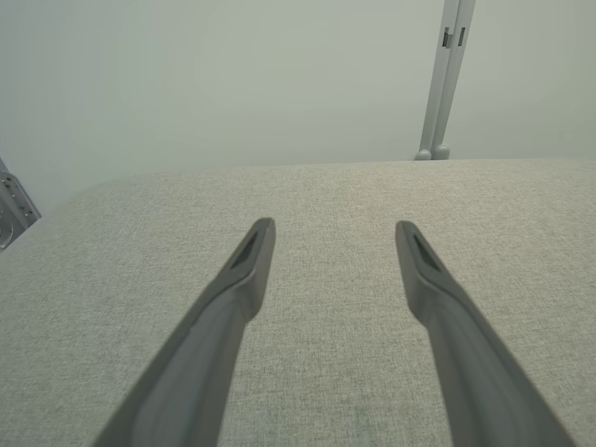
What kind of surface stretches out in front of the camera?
A plain, speckled greyish-beige surface

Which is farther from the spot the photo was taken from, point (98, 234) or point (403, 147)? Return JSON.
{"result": "point (403, 147)"}

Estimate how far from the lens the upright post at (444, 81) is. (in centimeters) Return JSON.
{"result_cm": 60.4}

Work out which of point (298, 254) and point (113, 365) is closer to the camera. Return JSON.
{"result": "point (113, 365)"}

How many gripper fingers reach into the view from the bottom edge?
There are two gripper fingers.

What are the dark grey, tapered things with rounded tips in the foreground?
Gripper fingers

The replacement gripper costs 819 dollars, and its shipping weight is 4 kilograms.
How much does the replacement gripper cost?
The replacement gripper costs 819 dollars.

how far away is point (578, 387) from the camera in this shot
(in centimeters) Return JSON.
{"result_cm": 15.5}

